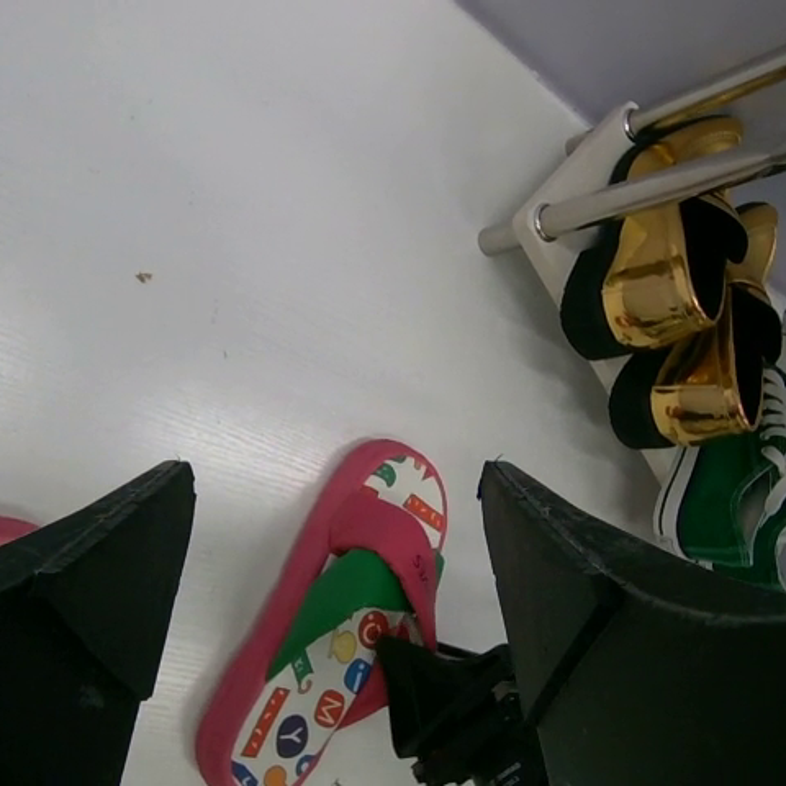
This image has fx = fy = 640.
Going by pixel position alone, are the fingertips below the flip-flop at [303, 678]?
no
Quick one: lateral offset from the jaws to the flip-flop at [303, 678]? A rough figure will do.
left 3 centimetres
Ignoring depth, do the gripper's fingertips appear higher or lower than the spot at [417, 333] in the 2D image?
lower
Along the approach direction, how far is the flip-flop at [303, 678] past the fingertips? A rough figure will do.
4 centimetres
